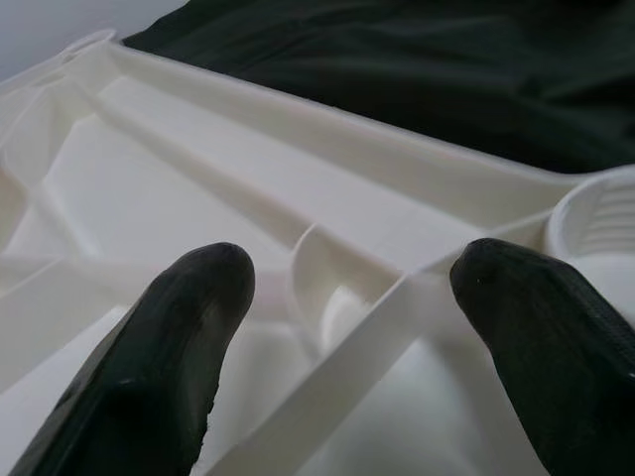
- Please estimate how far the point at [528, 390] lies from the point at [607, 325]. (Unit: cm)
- 2 cm
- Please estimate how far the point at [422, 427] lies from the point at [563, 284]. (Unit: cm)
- 6 cm
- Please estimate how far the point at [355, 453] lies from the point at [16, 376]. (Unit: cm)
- 13 cm
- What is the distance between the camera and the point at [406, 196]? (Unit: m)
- 0.16 m
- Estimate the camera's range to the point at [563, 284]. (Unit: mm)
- 69 mm
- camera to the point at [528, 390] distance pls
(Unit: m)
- 0.07 m
